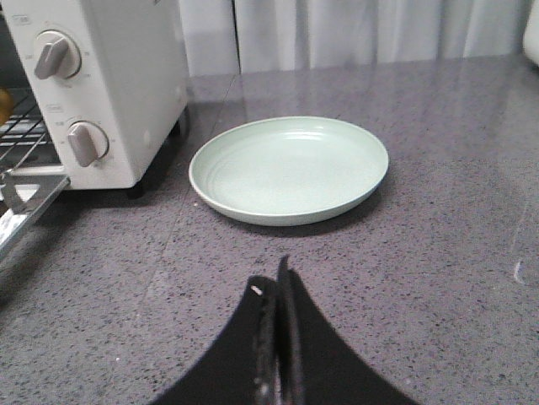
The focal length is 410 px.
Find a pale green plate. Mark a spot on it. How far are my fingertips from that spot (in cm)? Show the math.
Where the fingertips would meet: at (274, 305), depth ~ 11.7 cm
Pale green plate: at (287, 170), depth ~ 43.0 cm
Ahead = object depth - fingertip depth = 43.0 - 11.7 = 31.3 cm
Right of the fingertips ~ 1.5 cm
Down from the fingertips ~ -5.6 cm
Total distance = sqrt(ahead**2 + right**2 + down**2) = sqrt(31.3**2 + 1.5**2 + (-5.6)**2) = 31.8 cm
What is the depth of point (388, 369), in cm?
23.9
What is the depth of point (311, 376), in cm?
6.8
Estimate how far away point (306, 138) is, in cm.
47.9
